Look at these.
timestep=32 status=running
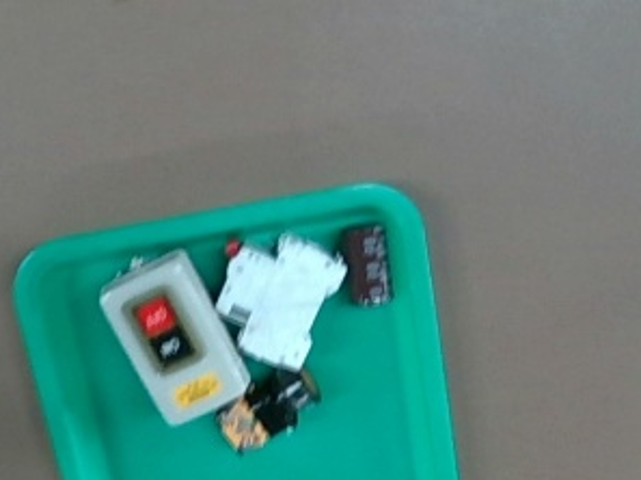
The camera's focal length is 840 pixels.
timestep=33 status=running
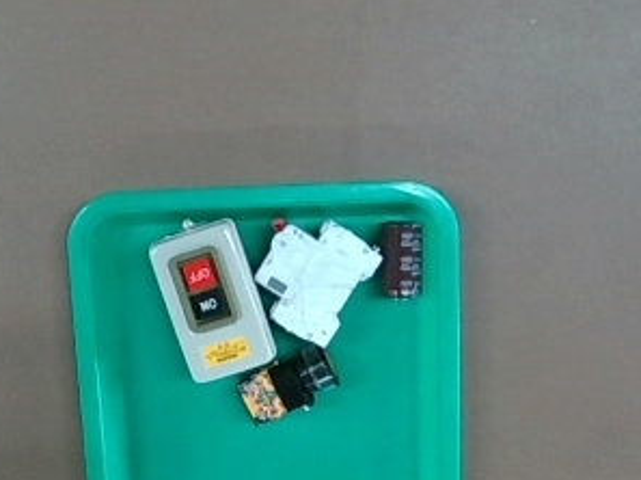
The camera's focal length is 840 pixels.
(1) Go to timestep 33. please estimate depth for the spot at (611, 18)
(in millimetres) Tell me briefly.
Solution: 590 millimetres from the camera.
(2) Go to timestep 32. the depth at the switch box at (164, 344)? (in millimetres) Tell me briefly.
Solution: I'd say 511 millimetres.
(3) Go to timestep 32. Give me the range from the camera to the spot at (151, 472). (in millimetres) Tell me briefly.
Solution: 575 millimetres or so.
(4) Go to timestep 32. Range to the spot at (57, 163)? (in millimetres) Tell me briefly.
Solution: It's roughly 534 millimetres from the lens.
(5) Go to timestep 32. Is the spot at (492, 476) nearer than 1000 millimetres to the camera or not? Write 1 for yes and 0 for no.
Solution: 1
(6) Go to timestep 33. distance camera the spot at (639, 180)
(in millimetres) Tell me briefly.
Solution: It's roughly 601 millimetres from the lens.
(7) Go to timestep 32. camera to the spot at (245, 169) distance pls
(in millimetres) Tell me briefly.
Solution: Depth: 544 millimetres.
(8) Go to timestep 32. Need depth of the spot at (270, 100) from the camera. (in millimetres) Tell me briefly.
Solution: Looks like 538 millimetres.
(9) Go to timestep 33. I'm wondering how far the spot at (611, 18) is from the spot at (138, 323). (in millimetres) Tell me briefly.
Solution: They're about 387 millimetres apart.
